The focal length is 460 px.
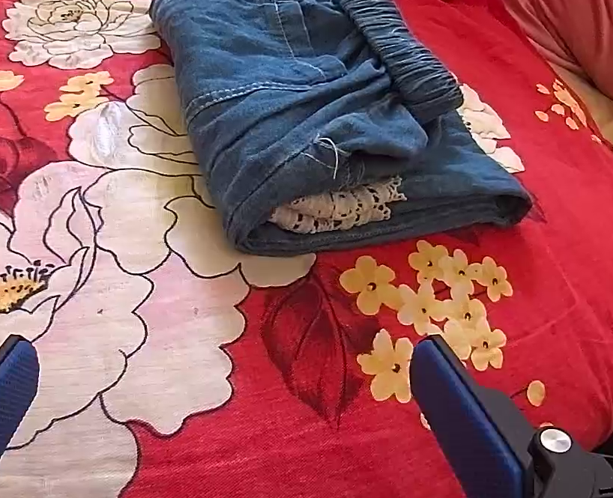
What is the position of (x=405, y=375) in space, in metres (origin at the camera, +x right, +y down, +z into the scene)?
(0.038, 0.048, 0.168)

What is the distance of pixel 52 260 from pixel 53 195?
33 mm

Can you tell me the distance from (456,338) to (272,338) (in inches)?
3.27

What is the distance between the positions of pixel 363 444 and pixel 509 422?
0.074 m

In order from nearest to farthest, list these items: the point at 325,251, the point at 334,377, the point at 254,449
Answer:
the point at 254,449 < the point at 334,377 < the point at 325,251

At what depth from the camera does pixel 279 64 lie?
0.211 m

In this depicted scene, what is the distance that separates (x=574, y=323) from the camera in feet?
0.738

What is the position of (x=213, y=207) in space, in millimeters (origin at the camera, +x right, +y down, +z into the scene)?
(-38, -17, 189)

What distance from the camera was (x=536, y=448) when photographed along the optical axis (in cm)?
7.3

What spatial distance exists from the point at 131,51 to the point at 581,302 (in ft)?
1.009

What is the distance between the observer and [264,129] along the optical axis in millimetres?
169

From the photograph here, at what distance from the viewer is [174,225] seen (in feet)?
0.577

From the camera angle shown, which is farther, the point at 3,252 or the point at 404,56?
the point at 404,56

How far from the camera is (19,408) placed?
8.9 centimetres

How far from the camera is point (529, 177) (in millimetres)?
303

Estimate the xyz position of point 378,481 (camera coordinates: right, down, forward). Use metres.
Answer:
(0.027, 0.078, 0.141)

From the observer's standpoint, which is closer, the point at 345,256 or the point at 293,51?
the point at 345,256

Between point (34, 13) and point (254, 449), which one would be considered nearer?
point (254, 449)

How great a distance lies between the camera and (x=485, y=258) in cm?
22.8

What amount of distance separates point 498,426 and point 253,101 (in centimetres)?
14.7

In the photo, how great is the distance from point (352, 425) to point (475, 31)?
46.1cm

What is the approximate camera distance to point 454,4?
502 millimetres

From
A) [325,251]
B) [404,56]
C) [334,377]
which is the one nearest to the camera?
[334,377]
